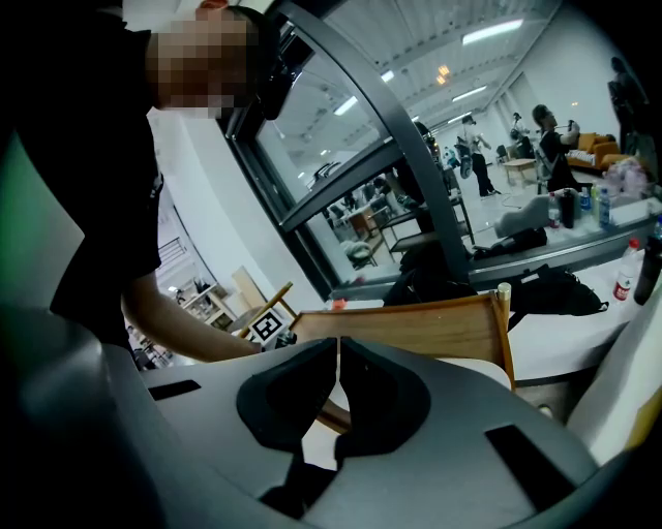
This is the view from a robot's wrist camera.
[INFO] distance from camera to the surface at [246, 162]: 0.881 metres
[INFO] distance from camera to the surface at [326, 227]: 1.353 metres
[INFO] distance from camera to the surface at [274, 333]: 0.288 metres
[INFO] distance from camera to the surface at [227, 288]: 2.342 metres
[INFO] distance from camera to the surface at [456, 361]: 0.194 metres
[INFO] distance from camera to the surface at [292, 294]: 1.030 metres
